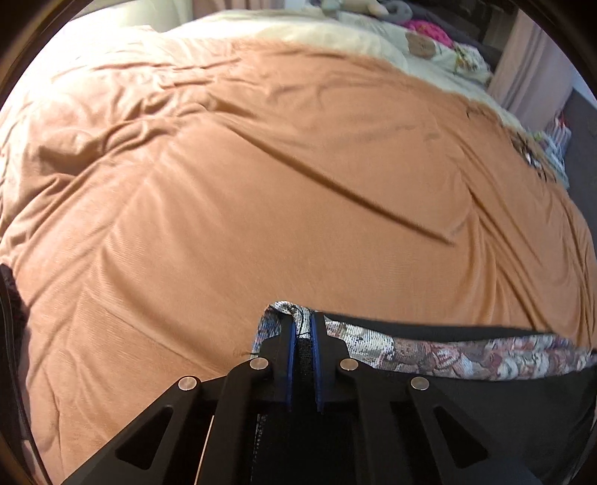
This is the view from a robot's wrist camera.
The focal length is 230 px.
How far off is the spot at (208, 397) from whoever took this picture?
59 millimeters
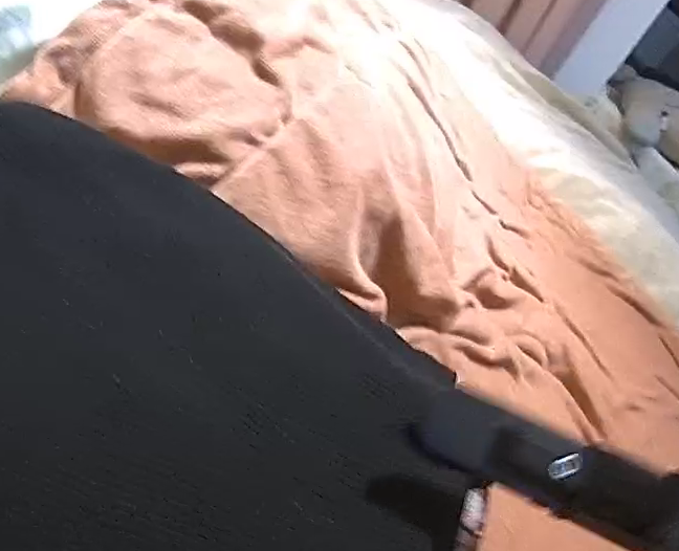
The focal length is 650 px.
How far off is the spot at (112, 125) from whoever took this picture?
357 millimeters
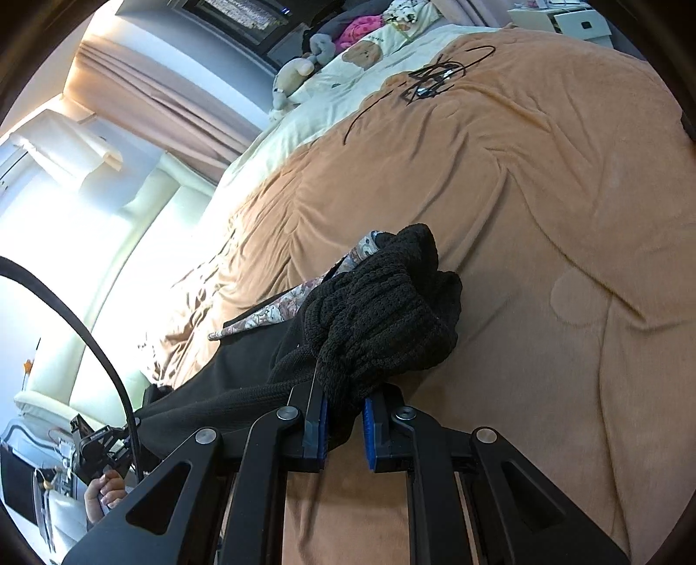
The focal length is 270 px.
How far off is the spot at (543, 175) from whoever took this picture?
170 millimeters
